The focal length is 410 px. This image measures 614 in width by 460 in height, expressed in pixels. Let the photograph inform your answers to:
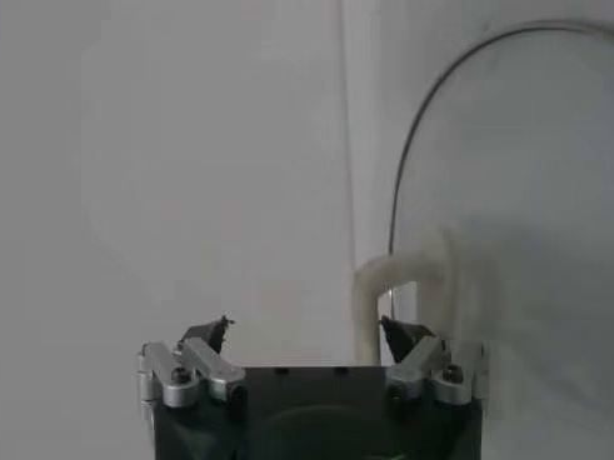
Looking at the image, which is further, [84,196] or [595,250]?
[84,196]

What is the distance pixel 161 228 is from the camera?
44.0 centimetres

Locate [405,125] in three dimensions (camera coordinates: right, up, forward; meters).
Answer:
(0.073, 0.077, 0.310)

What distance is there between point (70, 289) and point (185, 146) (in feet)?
0.65

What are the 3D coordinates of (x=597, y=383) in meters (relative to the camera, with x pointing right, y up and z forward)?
(0.107, -0.056, 0.156)

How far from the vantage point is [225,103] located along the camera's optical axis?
0.44 meters

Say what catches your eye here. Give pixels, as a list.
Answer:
- white lid handle (405, 299)

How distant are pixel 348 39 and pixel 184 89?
0.588ft

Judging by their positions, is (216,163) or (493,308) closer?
(493,308)

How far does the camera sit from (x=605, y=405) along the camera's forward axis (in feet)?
0.50

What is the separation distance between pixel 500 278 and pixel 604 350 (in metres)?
0.06

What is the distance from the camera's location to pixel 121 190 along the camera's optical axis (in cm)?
42.7

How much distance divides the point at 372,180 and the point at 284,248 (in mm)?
133

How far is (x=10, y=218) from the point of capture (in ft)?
1.34

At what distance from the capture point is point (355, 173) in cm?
45.4

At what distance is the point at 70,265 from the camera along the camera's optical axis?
425 millimetres

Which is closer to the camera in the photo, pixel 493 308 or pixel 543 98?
pixel 543 98

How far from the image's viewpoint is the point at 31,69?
0.40 m
